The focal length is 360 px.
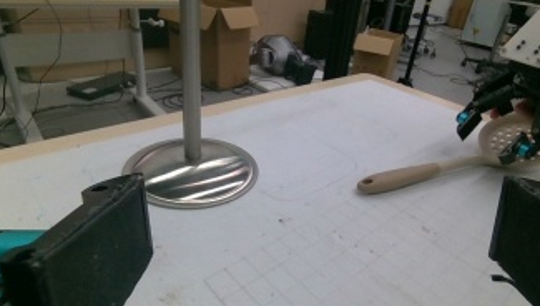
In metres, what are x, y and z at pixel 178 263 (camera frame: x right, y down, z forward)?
(-0.075, 0.091, 0.296)

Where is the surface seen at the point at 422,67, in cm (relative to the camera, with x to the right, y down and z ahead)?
(151.0, -84.2, 353.1)

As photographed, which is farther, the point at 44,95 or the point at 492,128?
the point at 44,95

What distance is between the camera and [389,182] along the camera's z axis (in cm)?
40.5

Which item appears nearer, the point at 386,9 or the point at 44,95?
the point at 44,95

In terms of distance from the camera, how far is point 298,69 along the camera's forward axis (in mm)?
2647

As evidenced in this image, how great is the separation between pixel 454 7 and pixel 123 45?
4.255m

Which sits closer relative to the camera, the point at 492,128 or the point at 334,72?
the point at 492,128

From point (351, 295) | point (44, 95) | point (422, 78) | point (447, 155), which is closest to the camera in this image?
point (351, 295)

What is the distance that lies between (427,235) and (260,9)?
10.013 feet

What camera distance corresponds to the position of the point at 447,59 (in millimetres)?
3924

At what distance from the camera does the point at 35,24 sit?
1976 millimetres

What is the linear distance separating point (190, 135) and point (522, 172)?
1.495ft

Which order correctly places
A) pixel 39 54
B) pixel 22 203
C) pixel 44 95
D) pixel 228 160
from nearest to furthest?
pixel 22 203 → pixel 228 160 → pixel 39 54 → pixel 44 95

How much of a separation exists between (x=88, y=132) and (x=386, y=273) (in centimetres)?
40.3

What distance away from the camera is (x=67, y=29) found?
206.4 cm

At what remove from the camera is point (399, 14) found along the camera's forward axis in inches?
138.13

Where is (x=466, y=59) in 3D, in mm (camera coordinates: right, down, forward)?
(1979, -945, 3587)

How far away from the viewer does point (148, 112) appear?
206.2cm

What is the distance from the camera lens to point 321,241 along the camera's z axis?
13.05 inches

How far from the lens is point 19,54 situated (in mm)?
1753

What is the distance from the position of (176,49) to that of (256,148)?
2325 mm

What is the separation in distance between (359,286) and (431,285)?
63 mm
